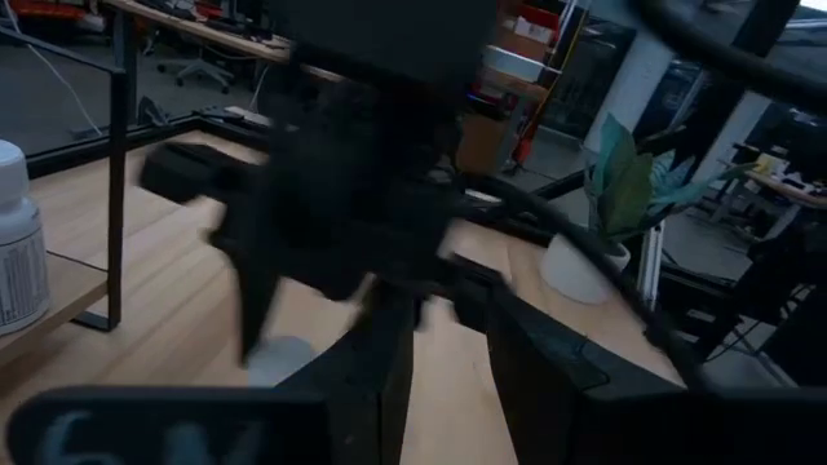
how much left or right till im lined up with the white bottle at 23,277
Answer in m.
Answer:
0.212 m to the left, roughly.
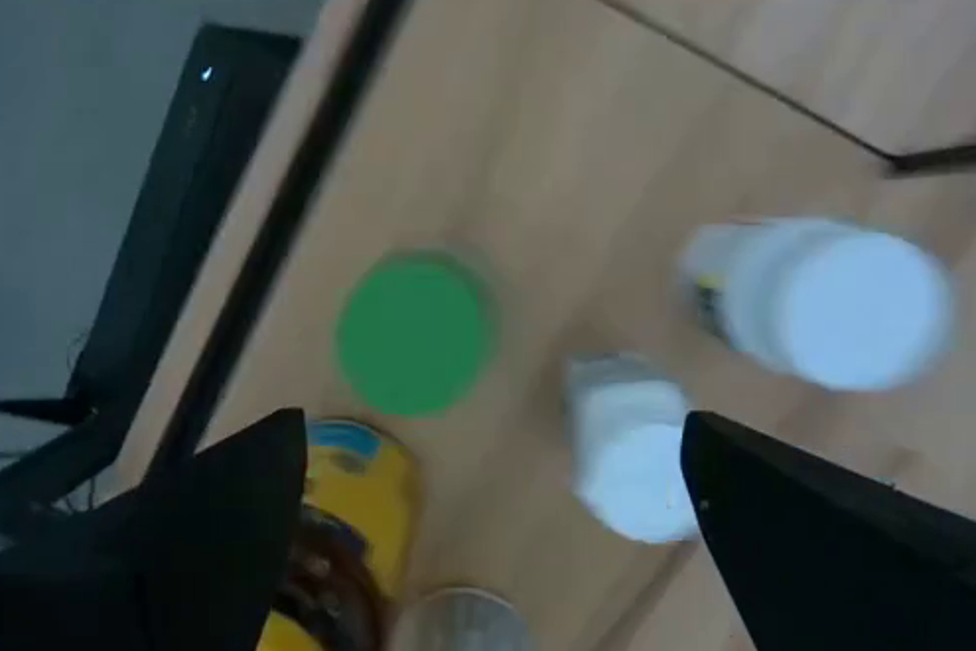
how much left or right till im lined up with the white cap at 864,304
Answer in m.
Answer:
0.097 m to the right, roughly.
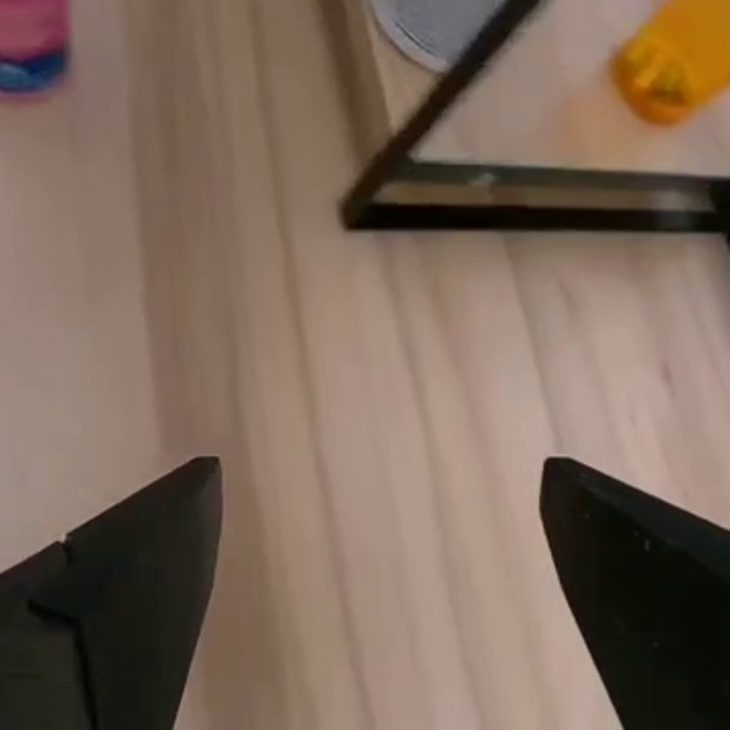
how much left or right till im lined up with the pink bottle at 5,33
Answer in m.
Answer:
0.104 m to the left, roughly.
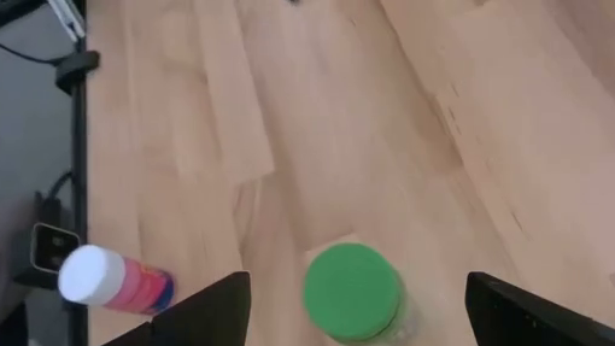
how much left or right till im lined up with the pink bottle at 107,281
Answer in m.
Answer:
0.153 m to the left, roughly.
